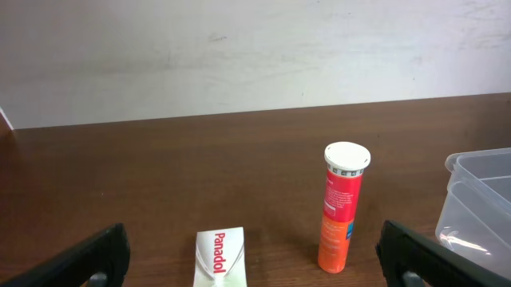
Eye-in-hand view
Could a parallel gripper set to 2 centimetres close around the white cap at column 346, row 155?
no
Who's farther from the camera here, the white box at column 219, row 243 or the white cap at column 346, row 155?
the white box
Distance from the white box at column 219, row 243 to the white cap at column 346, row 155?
Just about 6 inches.
